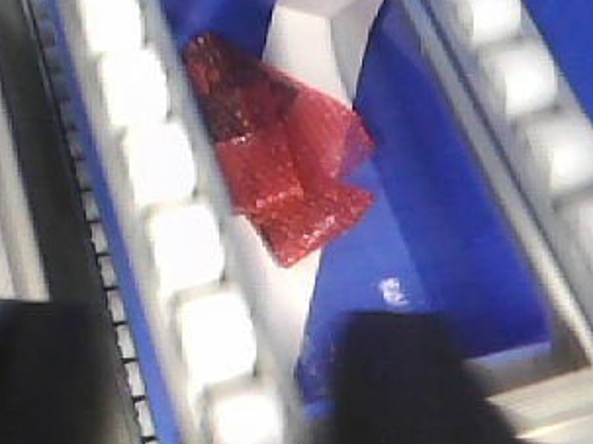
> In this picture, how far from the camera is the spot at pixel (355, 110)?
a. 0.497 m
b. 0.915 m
b
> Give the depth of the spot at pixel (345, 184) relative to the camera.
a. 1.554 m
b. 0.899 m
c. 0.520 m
b
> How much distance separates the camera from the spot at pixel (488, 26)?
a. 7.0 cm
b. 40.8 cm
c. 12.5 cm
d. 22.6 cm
b
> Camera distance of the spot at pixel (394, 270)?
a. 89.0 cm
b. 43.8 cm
a
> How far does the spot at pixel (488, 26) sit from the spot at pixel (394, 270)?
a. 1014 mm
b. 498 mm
b
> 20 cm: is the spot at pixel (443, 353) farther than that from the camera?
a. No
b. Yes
a
